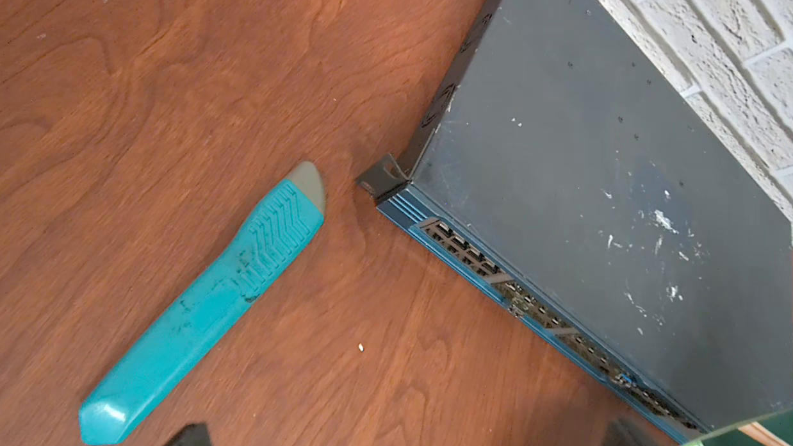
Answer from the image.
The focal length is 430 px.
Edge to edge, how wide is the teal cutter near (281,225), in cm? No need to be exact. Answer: 3
